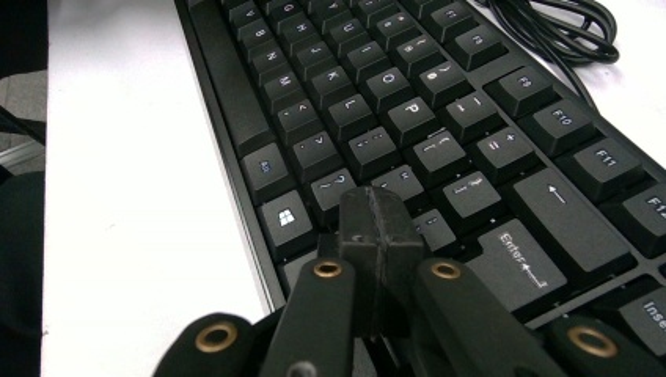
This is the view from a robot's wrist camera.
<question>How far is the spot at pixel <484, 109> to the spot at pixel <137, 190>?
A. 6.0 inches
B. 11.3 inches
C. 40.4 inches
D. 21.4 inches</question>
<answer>A</answer>
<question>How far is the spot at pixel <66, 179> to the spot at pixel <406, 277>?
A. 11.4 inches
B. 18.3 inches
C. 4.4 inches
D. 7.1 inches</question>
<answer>D</answer>
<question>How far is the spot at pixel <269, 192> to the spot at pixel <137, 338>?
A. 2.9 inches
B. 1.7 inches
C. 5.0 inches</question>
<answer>A</answer>
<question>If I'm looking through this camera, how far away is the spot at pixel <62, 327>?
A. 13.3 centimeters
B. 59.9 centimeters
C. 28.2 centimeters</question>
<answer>A</answer>
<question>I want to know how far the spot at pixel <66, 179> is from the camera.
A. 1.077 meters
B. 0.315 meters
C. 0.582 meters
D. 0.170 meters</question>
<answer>D</answer>
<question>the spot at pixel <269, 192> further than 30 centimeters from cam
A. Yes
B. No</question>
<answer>B</answer>
